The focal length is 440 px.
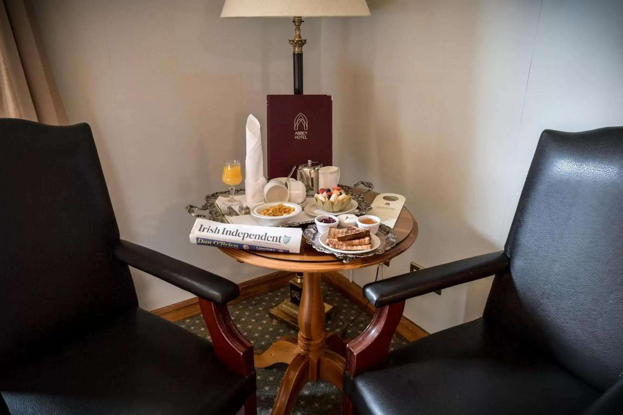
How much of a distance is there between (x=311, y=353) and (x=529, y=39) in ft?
4.06

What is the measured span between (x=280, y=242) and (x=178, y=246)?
3.21 ft

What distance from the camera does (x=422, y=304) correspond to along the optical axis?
6.18 feet

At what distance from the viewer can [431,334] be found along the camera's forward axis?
4.09 ft

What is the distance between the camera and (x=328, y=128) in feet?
5.30

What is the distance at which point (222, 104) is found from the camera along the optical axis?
191 centimetres

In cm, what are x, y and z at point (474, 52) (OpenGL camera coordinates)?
(54, 51, -147)

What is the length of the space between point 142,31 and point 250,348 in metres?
1.25

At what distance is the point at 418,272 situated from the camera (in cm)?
118

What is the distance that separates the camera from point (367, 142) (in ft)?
6.56

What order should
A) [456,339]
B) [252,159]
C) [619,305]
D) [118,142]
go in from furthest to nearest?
[118,142] > [252,159] > [456,339] > [619,305]

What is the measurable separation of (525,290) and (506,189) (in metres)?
0.40

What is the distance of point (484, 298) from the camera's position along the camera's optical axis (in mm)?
1605

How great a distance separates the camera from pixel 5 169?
1.13 metres

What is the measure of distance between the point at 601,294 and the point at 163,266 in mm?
1103

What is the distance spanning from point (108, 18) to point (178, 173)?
636mm

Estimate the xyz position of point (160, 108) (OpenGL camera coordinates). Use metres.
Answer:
(-0.61, 0.40, -1.77)

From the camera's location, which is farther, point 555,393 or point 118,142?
point 118,142

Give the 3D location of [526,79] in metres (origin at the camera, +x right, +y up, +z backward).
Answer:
(0.65, 0.39, -1.34)

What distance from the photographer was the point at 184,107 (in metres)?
1.82

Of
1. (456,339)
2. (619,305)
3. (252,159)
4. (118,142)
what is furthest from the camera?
(118,142)

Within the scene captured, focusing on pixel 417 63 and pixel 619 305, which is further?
pixel 417 63

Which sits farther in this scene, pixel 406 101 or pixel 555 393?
pixel 406 101
